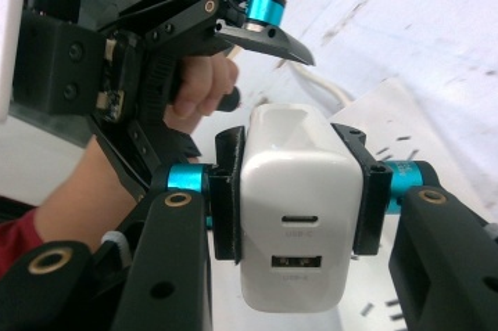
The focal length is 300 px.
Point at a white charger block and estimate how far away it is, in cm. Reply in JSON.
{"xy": [301, 171], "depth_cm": 7.7}
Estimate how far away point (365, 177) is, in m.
0.083
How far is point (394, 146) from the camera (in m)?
0.184
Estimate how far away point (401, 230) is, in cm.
7.9
